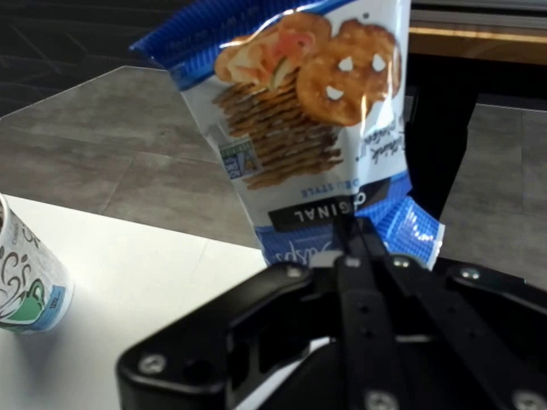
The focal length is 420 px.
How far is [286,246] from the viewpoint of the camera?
173mm

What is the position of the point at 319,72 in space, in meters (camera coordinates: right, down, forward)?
(0.015, -0.044, 0.138)

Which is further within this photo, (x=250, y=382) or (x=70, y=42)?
(x=70, y=42)

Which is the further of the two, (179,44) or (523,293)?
(179,44)

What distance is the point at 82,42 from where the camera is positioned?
209.8 cm

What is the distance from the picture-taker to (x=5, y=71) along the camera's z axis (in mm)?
2046

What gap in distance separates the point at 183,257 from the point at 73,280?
0.102m

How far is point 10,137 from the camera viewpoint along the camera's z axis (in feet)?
5.837

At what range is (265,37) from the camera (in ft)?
0.442

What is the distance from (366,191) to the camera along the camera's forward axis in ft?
0.515

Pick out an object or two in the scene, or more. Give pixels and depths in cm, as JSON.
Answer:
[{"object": "blue packet", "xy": [301, 137], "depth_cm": 14.8}]

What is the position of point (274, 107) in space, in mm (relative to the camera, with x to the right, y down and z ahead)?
(0, -34, 144)

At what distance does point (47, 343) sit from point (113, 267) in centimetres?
8.0

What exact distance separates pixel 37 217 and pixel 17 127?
65.43 inches

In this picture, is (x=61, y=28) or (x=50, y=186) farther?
(x=61, y=28)

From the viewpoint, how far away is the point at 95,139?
5.605ft

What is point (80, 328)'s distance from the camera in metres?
0.359

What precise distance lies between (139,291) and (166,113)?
4.880ft
